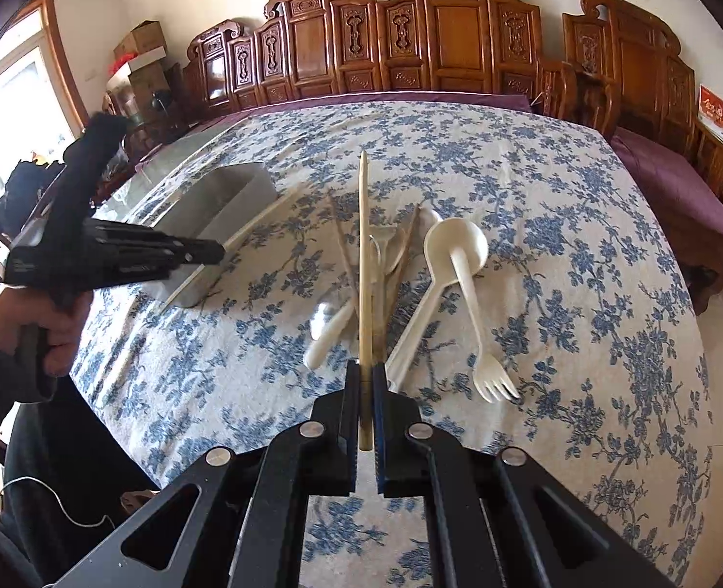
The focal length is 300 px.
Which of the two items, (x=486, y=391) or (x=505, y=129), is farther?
(x=505, y=129)

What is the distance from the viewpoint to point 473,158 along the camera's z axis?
0.380 meters

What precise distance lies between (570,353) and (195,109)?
89.88 inches

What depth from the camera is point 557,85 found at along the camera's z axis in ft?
1.773

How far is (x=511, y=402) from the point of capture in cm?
17.5

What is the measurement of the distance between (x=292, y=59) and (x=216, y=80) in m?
0.598

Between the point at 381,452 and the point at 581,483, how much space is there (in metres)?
0.168

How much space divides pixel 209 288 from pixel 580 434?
0.362 metres

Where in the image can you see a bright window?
[13, 107]

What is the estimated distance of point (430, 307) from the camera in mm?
231

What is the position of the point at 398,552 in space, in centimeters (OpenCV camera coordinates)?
(2.2, 15.4, 12.7)

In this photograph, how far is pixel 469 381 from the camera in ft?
0.629

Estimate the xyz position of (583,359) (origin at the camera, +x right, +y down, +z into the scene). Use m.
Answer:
(0.171, 0.050, 0.180)

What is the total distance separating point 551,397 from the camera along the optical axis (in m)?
0.170

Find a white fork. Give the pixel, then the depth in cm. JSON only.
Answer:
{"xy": [495, 384], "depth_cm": 18.5}

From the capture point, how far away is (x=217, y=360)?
9.33 inches

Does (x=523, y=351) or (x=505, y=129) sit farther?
(x=505, y=129)

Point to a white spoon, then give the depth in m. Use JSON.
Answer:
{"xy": [457, 254], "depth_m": 0.248}

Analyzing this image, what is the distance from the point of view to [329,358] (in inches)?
8.75

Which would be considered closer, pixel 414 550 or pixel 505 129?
pixel 414 550
